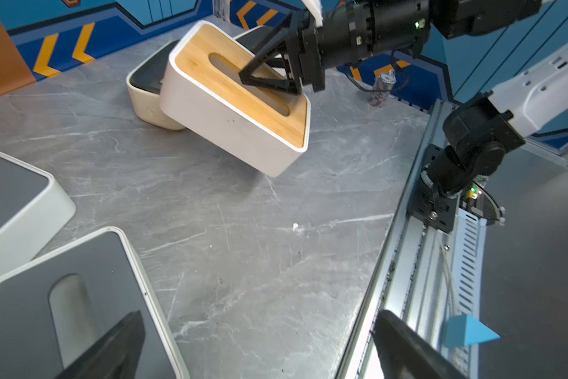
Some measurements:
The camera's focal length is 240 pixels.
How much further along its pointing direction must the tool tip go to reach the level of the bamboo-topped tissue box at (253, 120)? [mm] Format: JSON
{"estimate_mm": 203}
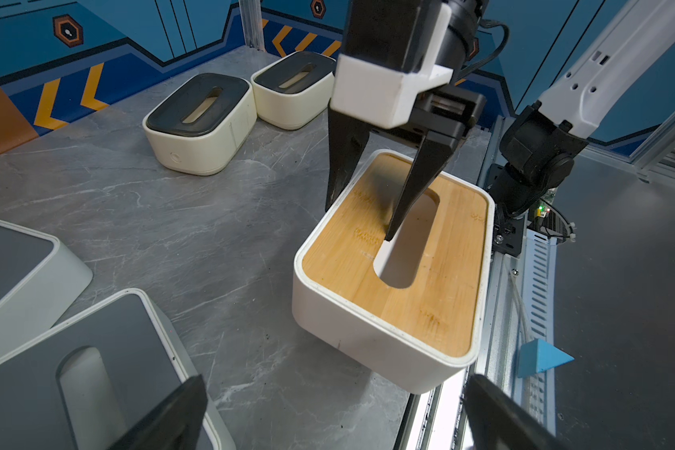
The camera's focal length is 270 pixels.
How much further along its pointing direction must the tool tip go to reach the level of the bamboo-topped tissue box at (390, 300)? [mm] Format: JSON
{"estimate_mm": 71}
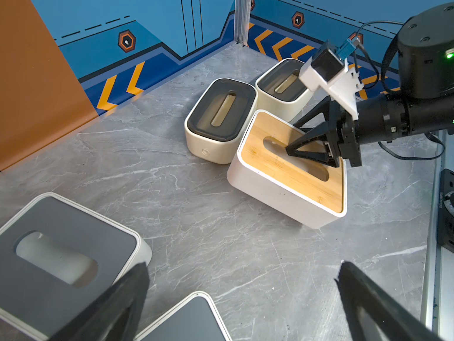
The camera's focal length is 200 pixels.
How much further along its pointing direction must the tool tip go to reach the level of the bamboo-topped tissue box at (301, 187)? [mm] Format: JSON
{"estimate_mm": 175}
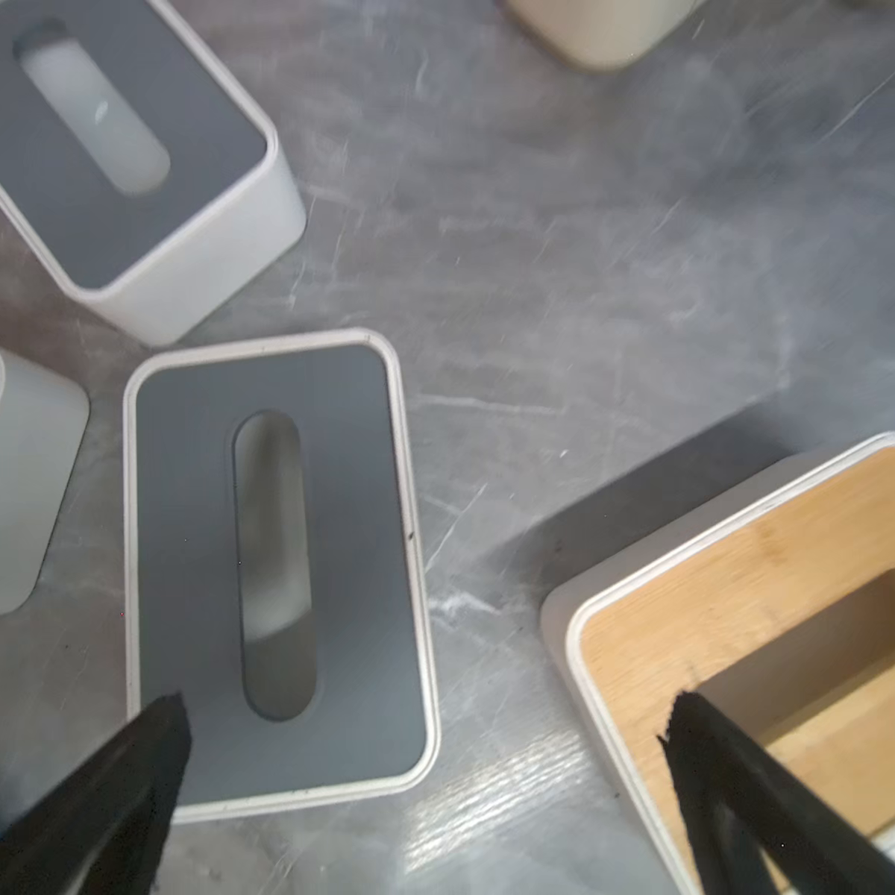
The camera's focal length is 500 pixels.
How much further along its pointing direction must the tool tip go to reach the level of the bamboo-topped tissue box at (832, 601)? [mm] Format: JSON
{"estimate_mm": 91}
